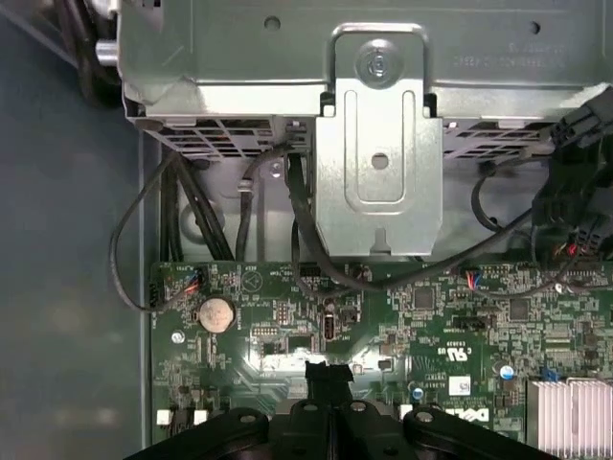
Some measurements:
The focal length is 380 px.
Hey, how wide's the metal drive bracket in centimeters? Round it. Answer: 5cm
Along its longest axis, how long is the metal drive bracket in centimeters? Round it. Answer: 9cm
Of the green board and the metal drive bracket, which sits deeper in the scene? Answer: the green board
